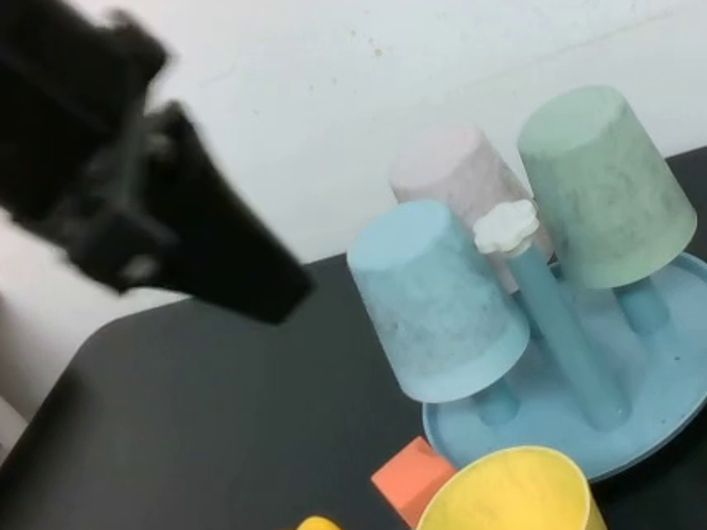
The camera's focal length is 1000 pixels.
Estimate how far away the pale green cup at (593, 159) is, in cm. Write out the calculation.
Real span ≈ 9.9 cm
Endpoints: (565, 94), (645, 277)
Span in pixels = √((645 − 565)² + (277 − 94)²) = 200 px
Distance from the camera = focal length × real span / span in pixels = 1000 × 9.9 / 200 = 49.5 cm
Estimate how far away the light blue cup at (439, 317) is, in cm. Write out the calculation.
Real span ≈ 9.8 cm
Endpoints: (373, 220), (486, 385)
Span in pixels = √((486 − 373)² + (385 − 220)²) = 200 px
Distance from the camera = focal length × real span / span in pixels = 1000 × 9.8 / 200 = 49.0 cm
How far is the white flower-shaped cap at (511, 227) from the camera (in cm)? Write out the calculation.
Real span ≈ 2.9 cm
Endpoints: (481, 250), (534, 210)
Span in pixels = √((534 − 481)² + (250 − 210)²) = 66 px
Distance from the camera = focal length × real span / span in pixels = 1000 × 2.9 / 66 = 43.9 cm
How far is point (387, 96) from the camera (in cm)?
69.8
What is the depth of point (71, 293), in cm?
96.4
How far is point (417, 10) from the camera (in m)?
0.647
